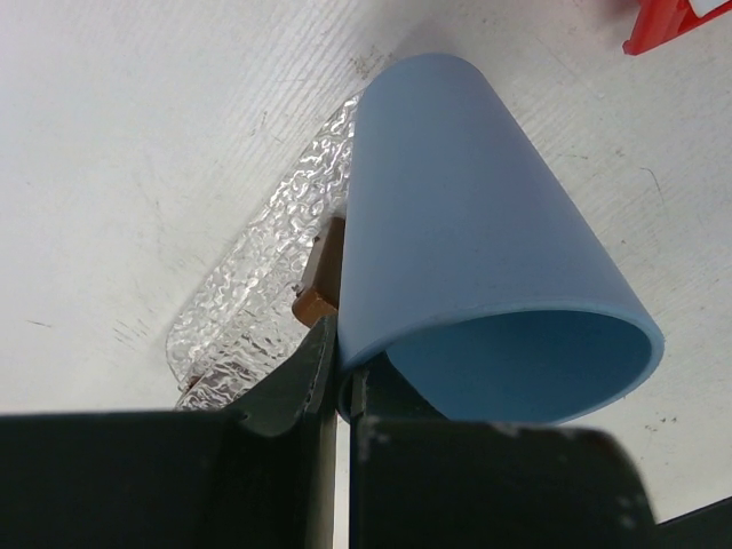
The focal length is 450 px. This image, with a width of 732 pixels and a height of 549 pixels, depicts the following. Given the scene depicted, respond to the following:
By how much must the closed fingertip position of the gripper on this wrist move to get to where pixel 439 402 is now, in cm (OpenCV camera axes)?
(3.2, 2.5, 0.7)

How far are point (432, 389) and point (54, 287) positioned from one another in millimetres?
281

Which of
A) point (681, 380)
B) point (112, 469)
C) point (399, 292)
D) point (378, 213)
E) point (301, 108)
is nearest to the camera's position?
point (112, 469)

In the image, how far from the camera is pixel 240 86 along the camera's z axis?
22.7 centimetres

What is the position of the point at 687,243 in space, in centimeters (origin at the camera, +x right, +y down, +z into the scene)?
(18.6, -2.1, 25.5)

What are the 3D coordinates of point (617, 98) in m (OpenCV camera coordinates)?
(0.124, -0.088, 0.217)

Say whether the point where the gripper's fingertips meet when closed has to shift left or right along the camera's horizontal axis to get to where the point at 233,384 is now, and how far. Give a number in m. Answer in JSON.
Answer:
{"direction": "left", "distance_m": 0.065}

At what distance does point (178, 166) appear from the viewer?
253 millimetres

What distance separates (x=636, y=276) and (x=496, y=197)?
0.662ft

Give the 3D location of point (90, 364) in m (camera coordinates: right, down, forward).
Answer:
(-0.211, 0.065, 0.344)

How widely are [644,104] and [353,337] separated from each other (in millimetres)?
203

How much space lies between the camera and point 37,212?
0.275 metres

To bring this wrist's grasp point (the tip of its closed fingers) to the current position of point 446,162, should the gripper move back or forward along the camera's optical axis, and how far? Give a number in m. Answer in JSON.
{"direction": "back", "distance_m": 0.021}

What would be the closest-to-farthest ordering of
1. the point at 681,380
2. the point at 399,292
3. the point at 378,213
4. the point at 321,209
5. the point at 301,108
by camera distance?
1. the point at 399,292
2. the point at 378,213
3. the point at 301,108
4. the point at 321,209
5. the point at 681,380

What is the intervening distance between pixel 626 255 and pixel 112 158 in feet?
0.990

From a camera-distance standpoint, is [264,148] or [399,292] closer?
[399,292]

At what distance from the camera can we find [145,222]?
0.897 ft

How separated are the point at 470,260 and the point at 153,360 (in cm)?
30.5

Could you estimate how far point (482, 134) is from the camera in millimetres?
139

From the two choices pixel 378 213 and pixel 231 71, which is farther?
pixel 231 71

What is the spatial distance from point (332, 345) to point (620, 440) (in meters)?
0.328

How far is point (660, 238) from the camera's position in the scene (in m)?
0.254

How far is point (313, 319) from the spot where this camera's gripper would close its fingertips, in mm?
53

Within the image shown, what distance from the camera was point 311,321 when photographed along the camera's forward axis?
0.200 metres

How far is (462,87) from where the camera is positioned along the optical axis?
0.164 m

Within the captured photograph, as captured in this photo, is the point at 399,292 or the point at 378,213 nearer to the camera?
the point at 399,292

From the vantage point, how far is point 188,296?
301mm
